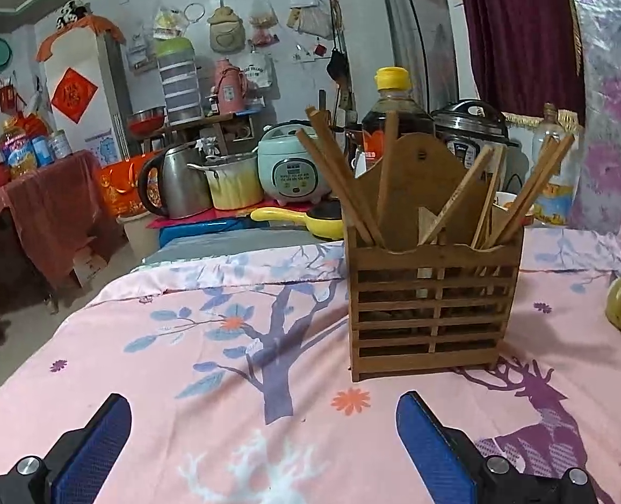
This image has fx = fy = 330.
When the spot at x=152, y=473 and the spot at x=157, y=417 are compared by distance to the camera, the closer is the spot at x=152, y=473.
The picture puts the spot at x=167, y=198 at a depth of 0.921 meters.
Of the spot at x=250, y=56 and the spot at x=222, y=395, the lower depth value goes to the spot at x=222, y=395.
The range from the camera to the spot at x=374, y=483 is 0.168 meters.
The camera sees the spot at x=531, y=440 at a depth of 0.176 meters.
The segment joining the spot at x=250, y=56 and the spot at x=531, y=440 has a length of 2.404 meters.
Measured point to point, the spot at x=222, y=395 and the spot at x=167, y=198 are 0.811 meters apart.
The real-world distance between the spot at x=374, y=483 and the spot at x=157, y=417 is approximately 0.180 meters.
